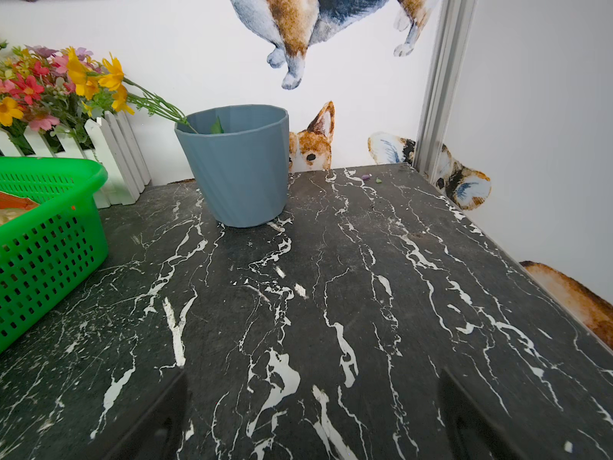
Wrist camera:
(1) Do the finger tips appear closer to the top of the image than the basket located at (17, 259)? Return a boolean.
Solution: False.
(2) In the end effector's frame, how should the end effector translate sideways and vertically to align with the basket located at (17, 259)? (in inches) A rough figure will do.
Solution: In the gripper's own frame, pointing the fingers straight at the basket located at (17, 259) calls for a shift of 10 inches to the left and 1 inch down.
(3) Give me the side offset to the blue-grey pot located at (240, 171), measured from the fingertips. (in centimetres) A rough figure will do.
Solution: The left-right offset of the blue-grey pot located at (240, 171) with respect to the end effector is 9 centimetres to the left.
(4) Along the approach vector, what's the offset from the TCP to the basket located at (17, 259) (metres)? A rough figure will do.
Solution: Along where the gripper points, the separation between its tips and the basket located at (17, 259) is 0.12 metres.
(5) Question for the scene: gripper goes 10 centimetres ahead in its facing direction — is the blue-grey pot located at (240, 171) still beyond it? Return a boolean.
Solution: True
